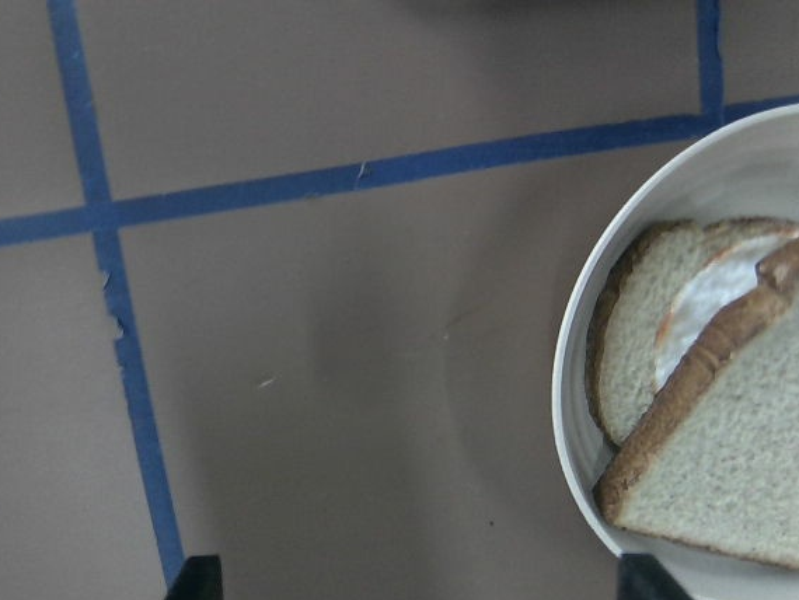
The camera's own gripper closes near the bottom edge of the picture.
Input: I want to know the distance between the gripper fingertips and the plate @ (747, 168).
(1) 10.1 centimeters (2) 2.5 centimeters (3) 5.1 centimeters (4) 20.2 centimeters
Output: 4
